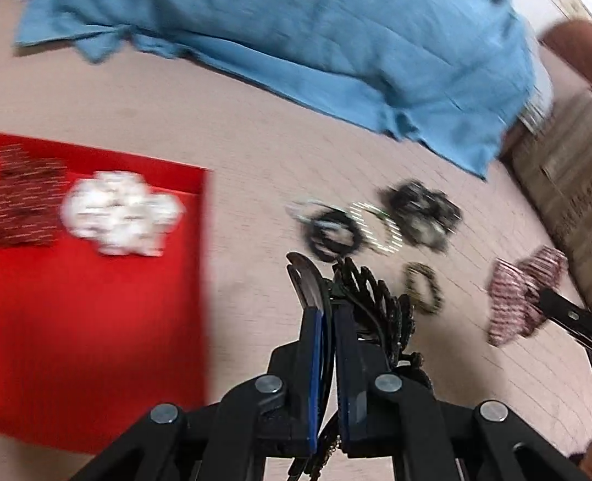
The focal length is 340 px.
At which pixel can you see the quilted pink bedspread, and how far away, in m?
[244,135], 0.394 m

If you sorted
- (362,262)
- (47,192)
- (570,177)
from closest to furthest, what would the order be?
(47,192) < (362,262) < (570,177)

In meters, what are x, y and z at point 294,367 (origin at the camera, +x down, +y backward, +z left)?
(0.033, -0.083, 0.001)

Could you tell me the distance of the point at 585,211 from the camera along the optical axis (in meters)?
0.533

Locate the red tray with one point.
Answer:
[30,327]

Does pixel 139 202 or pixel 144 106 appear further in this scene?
pixel 144 106

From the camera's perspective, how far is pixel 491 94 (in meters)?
0.578

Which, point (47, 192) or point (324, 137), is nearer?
point (47, 192)

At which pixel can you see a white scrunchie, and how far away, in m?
(121, 219), 0.216 m

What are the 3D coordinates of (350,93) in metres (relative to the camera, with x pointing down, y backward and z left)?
(-0.254, -0.538, -0.090)

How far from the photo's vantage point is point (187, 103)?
1.279 feet

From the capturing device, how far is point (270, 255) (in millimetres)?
307

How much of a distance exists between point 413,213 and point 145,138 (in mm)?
319

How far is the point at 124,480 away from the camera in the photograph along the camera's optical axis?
0.048m

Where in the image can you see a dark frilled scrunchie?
(379, 312)

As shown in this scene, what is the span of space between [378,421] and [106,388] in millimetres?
189

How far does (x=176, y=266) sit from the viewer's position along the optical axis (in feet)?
0.836

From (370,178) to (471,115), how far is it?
35.3 cm

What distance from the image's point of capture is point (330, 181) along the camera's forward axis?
406mm

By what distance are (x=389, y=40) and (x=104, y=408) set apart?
0.600 metres

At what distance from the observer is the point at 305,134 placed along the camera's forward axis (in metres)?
0.445
